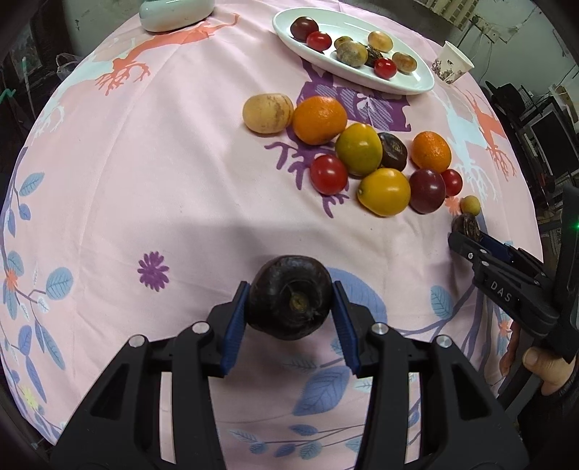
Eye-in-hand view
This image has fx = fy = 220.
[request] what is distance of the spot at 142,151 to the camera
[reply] approximately 152 mm
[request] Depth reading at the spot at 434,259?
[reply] approximately 175 mm
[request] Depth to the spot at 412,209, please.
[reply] approximately 184 mm
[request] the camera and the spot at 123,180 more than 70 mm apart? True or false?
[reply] true
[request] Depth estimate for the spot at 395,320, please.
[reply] approximately 153 mm
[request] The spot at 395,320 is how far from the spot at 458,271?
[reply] approximately 97 mm
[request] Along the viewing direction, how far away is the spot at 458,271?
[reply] approximately 177 mm
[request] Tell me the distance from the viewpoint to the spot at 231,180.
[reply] approximately 161 mm
